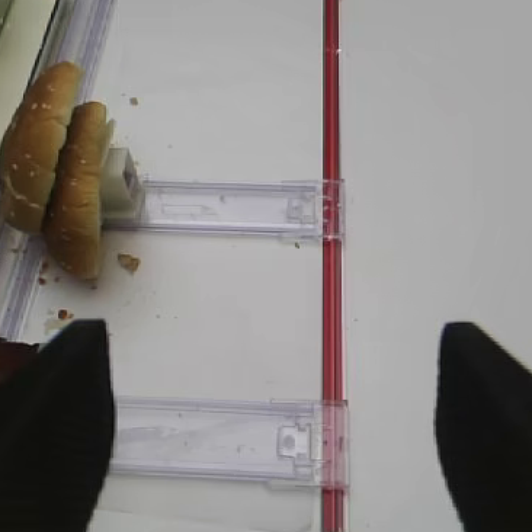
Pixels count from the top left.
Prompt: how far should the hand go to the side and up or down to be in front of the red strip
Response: 0.03 meters to the right, 0.17 meters down

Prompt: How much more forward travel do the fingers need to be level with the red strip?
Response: Around 0.14 meters

